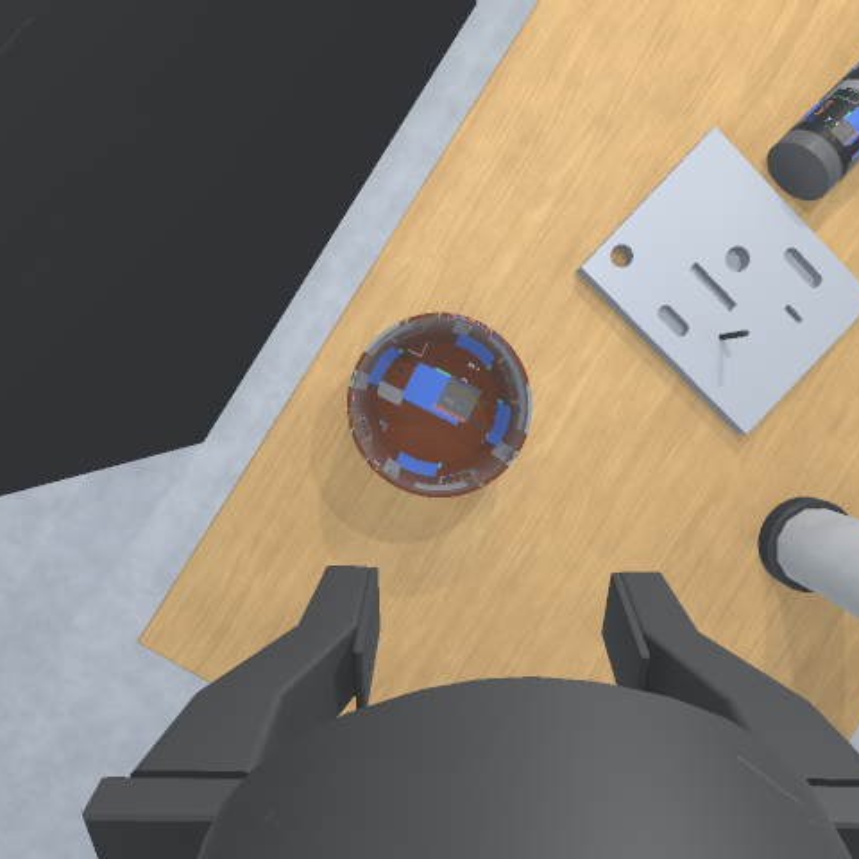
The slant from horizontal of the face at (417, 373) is 0°.
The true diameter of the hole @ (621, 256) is 2 centimetres.
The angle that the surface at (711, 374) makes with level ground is 0°.
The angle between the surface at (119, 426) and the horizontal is 90°.
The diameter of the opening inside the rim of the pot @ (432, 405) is 14 centimetres.
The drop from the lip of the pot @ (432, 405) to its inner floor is 8 centimetres.
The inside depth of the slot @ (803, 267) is 1 centimetre.
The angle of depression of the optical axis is 86°.
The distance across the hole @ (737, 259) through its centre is 2 centimetres.
